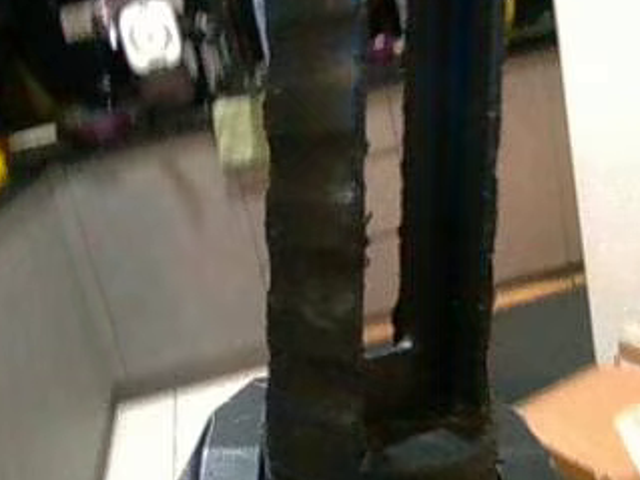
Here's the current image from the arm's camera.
- How far is pixel (279, 161) away from pixel (468, 290) (cm)? Reply in plain English.
- It comes to 2.1 centimeters.
- Let me know the depth of pixel (307, 412). [cm] Reply in plain English.
- It's 6.6 centimeters away.
- What depth would a depth sensor at the camera report for pixel (279, 161) (cm)? Reply in plain English.
- 6.5 centimeters, roughly.
- How far back from the lens is pixel (285, 207) (cm)? Reply in plain English.
- Looks like 6.5 centimeters.
- From the camera, how far is pixel (414, 468) (cm)? Reply in plain English.
- 6.6 centimeters or so.
- Any idea how far pixel (464, 125) is from pixel (307, 412) (cm)? Reply in plain English.
- Roughly 2.8 centimeters in a straight line.
- what depth is pixel (464, 125) at
[cm] Reply in plain English.
- Close to 7.1 centimeters.
